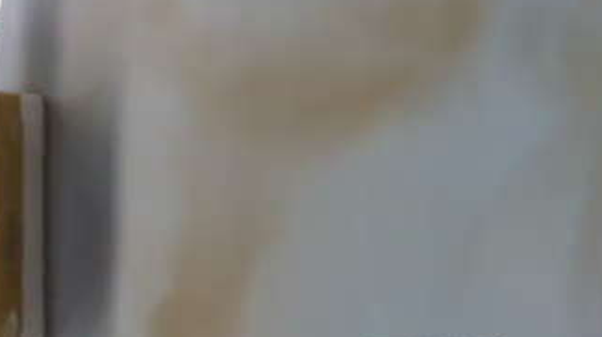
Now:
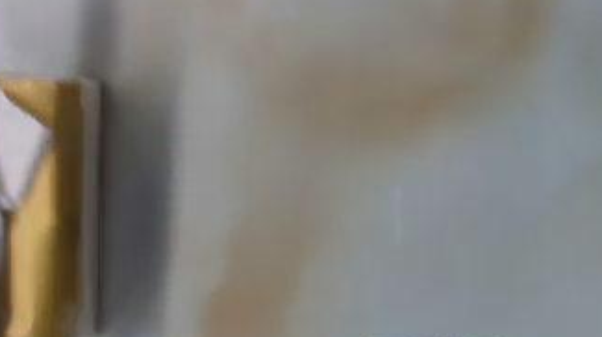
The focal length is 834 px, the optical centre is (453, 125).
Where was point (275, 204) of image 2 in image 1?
[220, 209]
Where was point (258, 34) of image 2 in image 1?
[196, 40]
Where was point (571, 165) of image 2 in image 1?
[515, 154]
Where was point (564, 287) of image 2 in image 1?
[516, 280]
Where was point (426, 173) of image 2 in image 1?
[369, 169]
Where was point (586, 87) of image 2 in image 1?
[525, 74]
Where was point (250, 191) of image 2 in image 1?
[195, 198]
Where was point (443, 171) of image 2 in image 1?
[386, 167]
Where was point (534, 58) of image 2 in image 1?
[470, 47]
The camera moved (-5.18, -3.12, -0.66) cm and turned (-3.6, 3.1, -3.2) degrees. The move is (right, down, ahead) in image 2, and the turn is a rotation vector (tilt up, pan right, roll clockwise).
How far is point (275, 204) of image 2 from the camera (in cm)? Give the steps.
In image 1: (220, 209)
Lens distortion: small
With the camera's turn undone = (220, 209) rotated by (3.6, -3.1, 3.2) degrees = (169, 143)
Parallax in x = 169 − 275 = -106 px
Pixels from centre = 169 − 453 = -284 px
Depth = (focal length × move right − pixels from centre × move ahead) ÷ parallax = (834 × (-5.18) − (-284) × (-0.66)) ÷ (-106) = (-4320.12 − 187.44) ÷ (-106) = -4507.56 ÷ (-106) = 42.5 cm
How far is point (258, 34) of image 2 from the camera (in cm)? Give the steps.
In image 1: (196, 40)
Lens distortion: small
With the camera's turn undone = (196, 40) rotated by (3.6, -3.1, 3.2) degrees = (150, -31)
Parallax in x = 150 − 258 = -108 px
Pixels from centre = 150 − 453 = -303 px
Depth = (focal length × move right − pixels from centre × move ahead) ÷ parallax = (834 × (-5.18) − (-303) × (-0.66)) ÷ (-108) = (-4320.12 − 199.98) ÷ (-108) = -4520.1 ÷ (-108) = 41.9 cm
